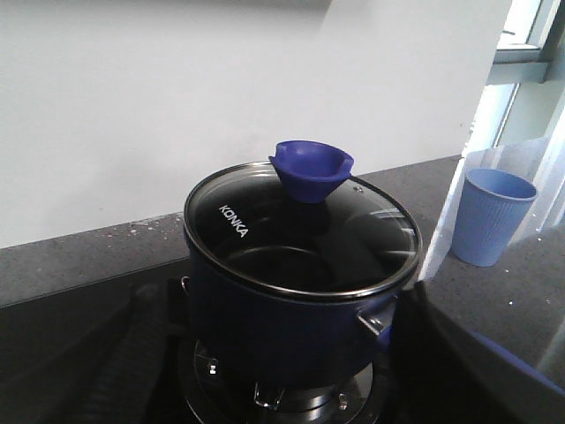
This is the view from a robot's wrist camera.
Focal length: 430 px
Input: Is the claim 'the light-blue ribbed cup is not on the left side of the photo' correct?
Output: Yes
Input: To push the light-blue ribbed cup off the nearer of the photo's left and right edges, which side of it do I poke, left or right?
Output: Left
